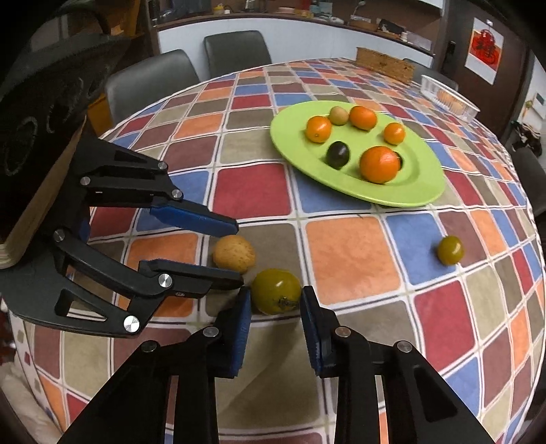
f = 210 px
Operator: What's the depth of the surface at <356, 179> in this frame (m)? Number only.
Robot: 0.182
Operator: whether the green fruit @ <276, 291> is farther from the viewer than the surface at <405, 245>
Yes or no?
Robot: no
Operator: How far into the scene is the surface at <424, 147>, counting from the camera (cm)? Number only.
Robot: 22.3
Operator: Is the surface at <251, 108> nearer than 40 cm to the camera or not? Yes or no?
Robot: yes
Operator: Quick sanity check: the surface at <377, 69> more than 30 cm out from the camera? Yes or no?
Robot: yes
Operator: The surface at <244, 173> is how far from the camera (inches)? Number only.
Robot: 8.0
